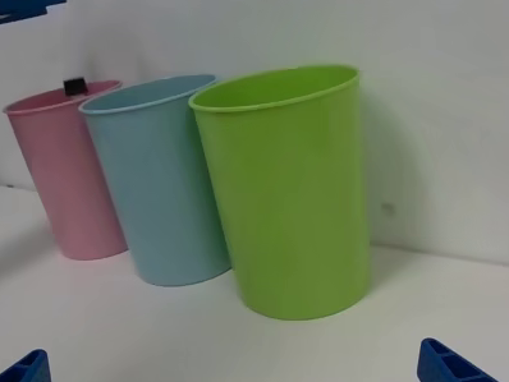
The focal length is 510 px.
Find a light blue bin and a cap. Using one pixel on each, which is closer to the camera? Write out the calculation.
Light blue bin: at (160, 180), depth ~ 54.3 cm
Cap: at (74, 82), depth ~ 68.7 cm
Comparison: 54.3 < 68.7
Closer: light blue bin
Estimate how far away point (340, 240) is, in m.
0.48
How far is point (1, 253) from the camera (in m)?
0.80
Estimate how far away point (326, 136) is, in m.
0.43
